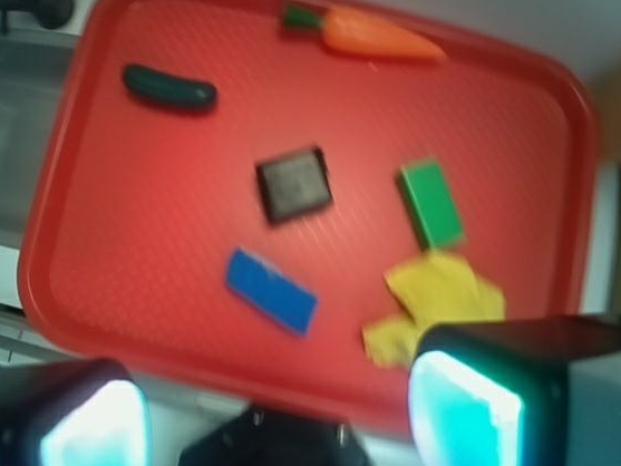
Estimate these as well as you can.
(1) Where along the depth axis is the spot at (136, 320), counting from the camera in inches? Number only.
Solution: 10.0
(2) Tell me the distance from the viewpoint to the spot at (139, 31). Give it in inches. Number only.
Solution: 10.9
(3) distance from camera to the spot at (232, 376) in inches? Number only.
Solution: 9.8
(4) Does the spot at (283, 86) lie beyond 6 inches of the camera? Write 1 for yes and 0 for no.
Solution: 1
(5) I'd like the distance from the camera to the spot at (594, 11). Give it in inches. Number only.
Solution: 9.8
